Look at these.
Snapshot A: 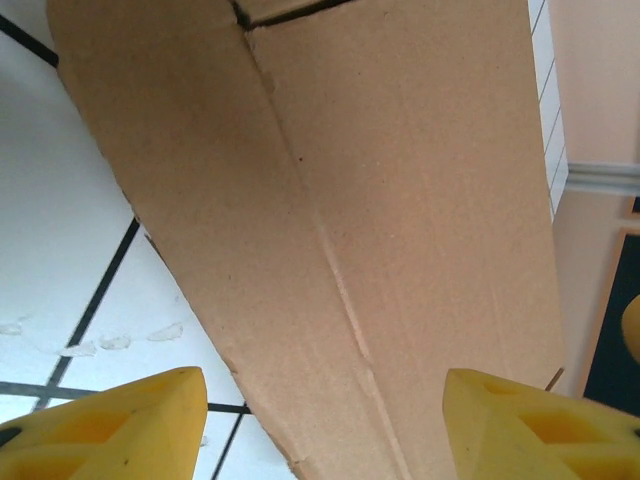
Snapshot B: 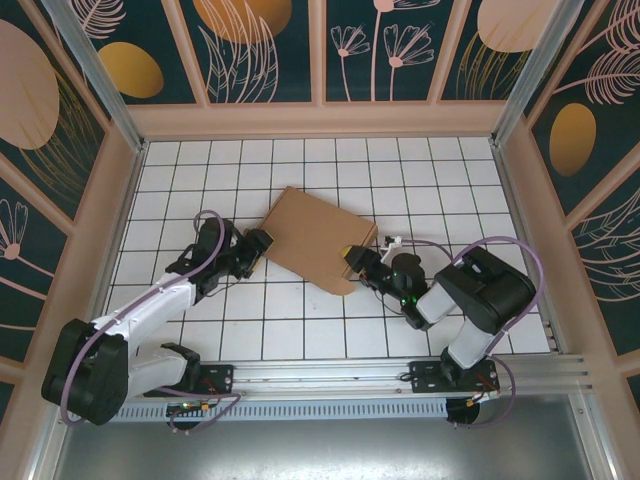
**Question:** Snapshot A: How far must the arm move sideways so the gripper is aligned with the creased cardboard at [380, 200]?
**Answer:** Right 0.022 metres.

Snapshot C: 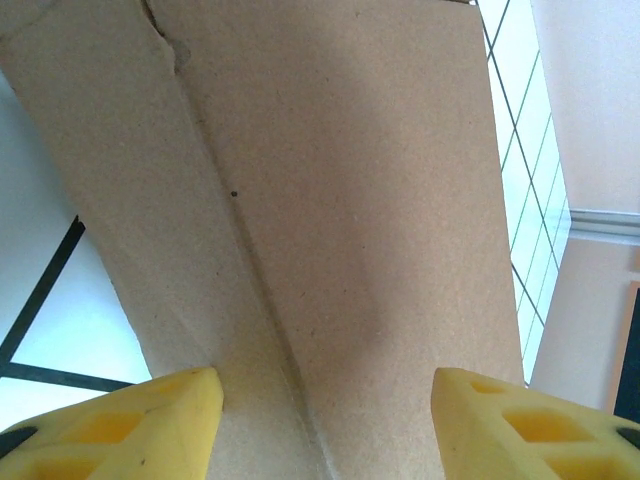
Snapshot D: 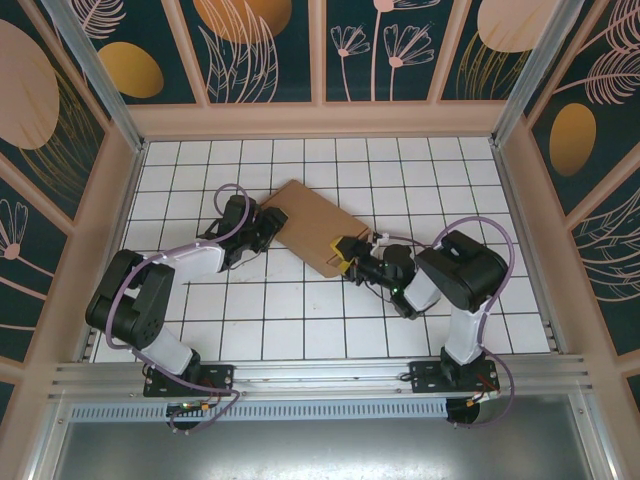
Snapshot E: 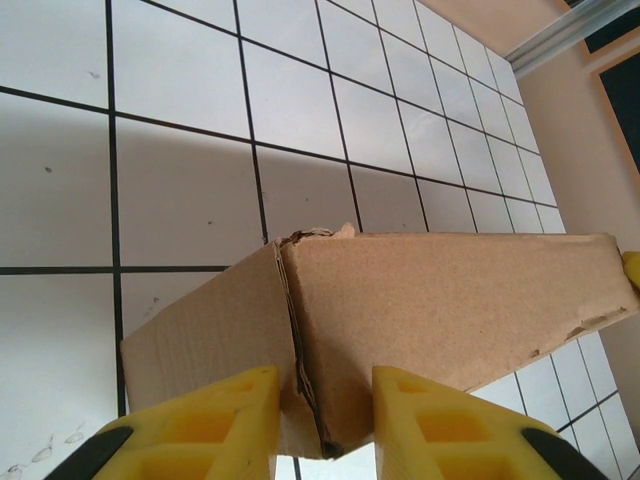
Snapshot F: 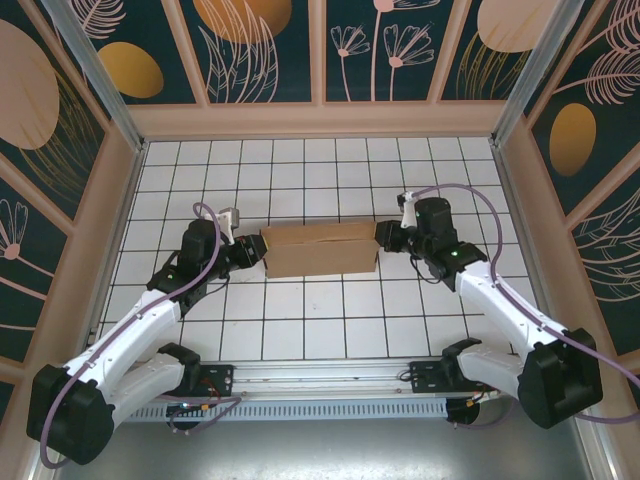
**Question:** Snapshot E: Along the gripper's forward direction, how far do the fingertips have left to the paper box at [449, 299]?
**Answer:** 0.039 metres.

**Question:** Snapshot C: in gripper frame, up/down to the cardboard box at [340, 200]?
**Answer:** Up 0.040 metres.

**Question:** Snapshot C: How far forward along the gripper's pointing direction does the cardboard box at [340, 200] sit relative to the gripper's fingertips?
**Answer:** 0.017 metres.

